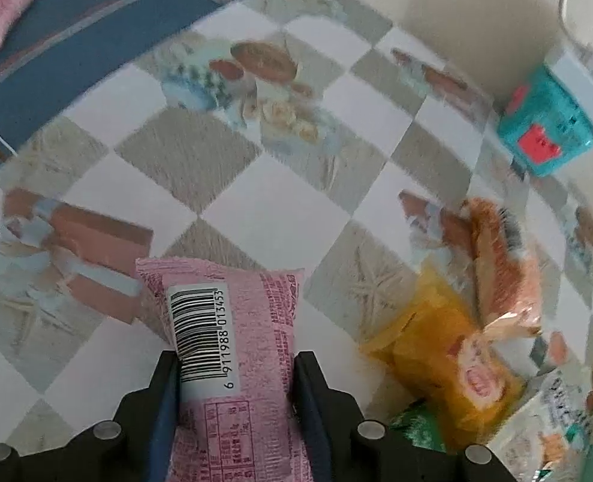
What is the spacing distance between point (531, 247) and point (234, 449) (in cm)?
22.6

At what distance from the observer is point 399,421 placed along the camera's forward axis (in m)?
0.16

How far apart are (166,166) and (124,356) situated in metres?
0.10

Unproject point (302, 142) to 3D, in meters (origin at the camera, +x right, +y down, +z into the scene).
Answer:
(0.005, -0.062, 0.228)

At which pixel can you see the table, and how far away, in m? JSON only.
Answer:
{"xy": [284, 192], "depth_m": 0.209}

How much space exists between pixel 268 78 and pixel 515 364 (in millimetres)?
267

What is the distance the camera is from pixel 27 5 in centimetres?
20.6

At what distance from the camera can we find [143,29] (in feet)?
0.76

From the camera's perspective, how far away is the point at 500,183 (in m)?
0.29

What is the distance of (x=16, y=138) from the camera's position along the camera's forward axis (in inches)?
6.61

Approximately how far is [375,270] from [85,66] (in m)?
0.23

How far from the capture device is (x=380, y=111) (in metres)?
0.27

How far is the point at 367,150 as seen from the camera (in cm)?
24.4

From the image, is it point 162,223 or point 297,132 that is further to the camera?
point 297,132

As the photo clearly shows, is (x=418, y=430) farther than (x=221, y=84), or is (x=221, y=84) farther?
(x=221, y=84)

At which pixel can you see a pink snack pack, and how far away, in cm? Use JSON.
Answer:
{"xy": [236, 395], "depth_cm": 9.4}

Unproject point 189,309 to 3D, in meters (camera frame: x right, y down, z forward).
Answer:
(-0.032, 0.021, 0.106)

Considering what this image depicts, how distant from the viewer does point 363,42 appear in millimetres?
302

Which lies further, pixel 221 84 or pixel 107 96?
pixel 221 84
